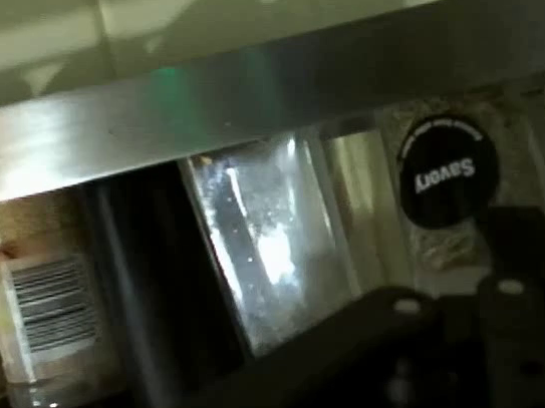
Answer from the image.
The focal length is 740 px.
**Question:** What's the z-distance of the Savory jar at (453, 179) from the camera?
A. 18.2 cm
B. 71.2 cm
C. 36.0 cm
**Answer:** A

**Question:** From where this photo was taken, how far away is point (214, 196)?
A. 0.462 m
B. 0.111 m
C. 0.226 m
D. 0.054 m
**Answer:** C

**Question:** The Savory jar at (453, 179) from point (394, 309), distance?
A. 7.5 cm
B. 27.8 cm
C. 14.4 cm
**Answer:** A

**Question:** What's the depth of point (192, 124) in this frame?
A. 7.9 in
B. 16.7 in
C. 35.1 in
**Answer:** A

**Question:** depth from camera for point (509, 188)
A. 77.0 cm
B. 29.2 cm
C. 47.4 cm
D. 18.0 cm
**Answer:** D

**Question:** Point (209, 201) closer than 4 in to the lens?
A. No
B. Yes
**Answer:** A

